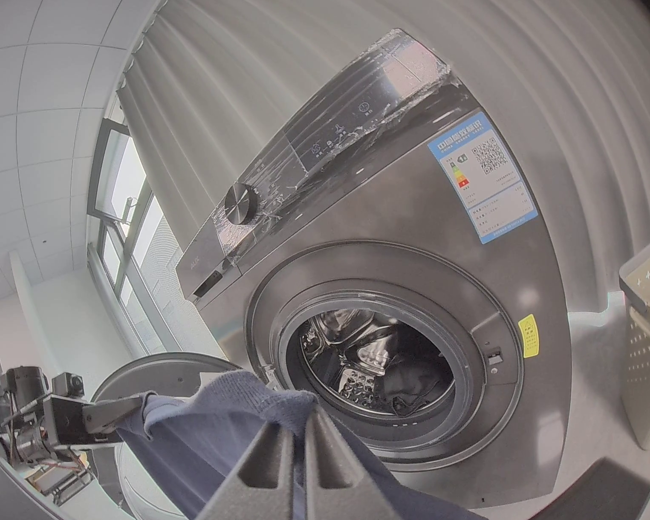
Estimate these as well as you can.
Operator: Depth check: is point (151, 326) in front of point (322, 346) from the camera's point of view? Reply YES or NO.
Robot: NO
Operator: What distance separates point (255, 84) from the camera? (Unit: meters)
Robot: 0.827 meters
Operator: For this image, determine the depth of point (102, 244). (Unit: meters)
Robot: 2.405 meters
